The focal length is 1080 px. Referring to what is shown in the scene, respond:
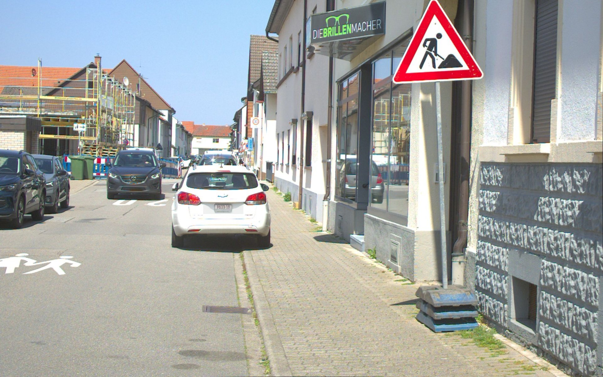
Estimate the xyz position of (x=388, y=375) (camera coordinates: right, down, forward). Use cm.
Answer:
(65, 138, 783)

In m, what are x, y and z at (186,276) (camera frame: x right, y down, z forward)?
(-1.56, 1.27, 14.90)

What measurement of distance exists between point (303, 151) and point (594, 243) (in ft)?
97.2

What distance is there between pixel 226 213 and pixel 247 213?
37 cm

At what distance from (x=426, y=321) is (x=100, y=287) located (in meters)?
4.72

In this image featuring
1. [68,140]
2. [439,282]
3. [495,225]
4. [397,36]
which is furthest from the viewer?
[68,140]

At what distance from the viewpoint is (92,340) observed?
365 inches

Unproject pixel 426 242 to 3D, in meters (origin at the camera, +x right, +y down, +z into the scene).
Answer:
(1.56, 0.71, 13.28)

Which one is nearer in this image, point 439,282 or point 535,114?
point 535,114

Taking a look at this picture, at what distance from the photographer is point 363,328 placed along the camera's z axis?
33.3 ft

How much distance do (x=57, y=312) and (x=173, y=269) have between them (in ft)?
16.3

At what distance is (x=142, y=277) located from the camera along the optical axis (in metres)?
14.6

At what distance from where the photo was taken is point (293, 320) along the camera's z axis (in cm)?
1075

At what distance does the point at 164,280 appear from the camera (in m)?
14.3

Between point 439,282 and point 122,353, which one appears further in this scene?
point 439,282

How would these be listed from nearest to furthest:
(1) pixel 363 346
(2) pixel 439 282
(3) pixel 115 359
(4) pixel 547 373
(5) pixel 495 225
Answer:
1. (4) pixel 547 373
2. (3) pixel 115 359
3. (1) pixel 363 346
4. (5) pixel 495 225
5. (2) pixel 439 282

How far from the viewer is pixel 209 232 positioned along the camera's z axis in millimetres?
18489

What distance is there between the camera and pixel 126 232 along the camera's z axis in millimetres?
22236

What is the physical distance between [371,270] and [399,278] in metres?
1.08

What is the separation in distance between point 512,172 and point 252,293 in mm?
4960

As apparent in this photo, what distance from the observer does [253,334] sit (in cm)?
1014

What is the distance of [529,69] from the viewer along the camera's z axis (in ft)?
29.4

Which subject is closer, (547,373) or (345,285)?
(547,373)
